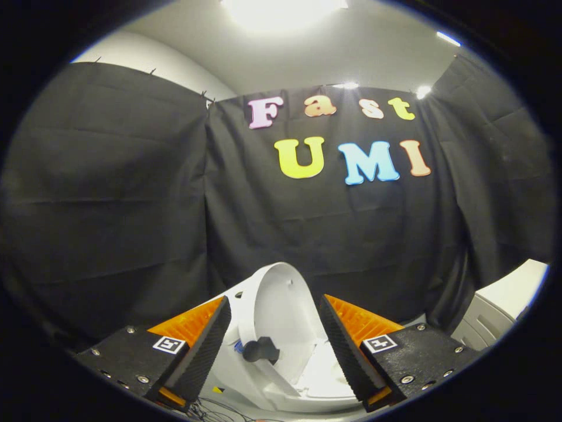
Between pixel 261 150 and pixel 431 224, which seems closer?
pixel 431 224

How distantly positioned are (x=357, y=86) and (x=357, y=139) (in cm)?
76.1

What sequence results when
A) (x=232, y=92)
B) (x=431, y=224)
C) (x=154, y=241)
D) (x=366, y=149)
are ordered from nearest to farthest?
(x=154, y=241)
(x=431, y=224)
(x=366, y=149)
(x=232, y=92)

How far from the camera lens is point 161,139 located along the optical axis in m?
0.94

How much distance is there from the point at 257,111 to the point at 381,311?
5.914ft

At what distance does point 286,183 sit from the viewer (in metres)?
1.11

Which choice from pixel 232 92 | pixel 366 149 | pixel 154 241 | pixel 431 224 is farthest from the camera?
pixel 232 92

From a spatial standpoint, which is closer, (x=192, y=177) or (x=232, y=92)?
(x=192, y=177)

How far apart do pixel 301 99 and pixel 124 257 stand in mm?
1662

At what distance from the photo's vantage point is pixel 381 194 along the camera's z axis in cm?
99.1

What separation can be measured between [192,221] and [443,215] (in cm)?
152.8

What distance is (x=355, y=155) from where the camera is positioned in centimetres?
107.7

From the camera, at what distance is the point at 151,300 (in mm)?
656

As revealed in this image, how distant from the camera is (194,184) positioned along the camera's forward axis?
1114mm

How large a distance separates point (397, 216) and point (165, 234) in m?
1.26

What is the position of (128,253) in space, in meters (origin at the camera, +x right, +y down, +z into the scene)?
(-0.687, 0.209, 0.642)

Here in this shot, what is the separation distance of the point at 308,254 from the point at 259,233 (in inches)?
11.88

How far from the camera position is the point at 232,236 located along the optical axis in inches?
42.27

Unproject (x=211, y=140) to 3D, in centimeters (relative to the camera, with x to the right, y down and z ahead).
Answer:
(-50.9, -60.3, 126.7)

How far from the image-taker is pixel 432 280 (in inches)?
32.40

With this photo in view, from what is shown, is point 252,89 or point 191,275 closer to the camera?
point 191,275

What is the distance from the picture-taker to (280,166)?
1151mm

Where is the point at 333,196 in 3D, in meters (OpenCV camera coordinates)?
(0.293, -0.098, 1.046)
